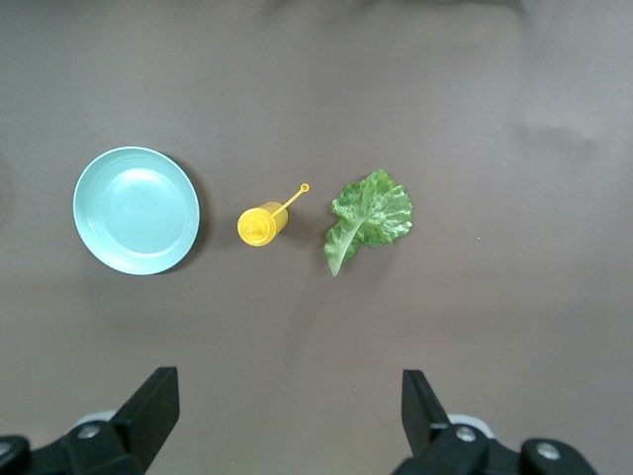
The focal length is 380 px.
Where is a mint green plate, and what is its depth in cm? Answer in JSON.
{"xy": [135, 203], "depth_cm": 60.8}
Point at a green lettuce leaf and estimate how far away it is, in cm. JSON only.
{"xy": [374, 207], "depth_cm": 59.0}
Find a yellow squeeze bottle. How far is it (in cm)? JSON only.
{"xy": [260, 223], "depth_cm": 45.9}
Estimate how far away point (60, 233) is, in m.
0.62
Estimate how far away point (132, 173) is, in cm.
59.9
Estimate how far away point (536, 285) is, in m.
0.62
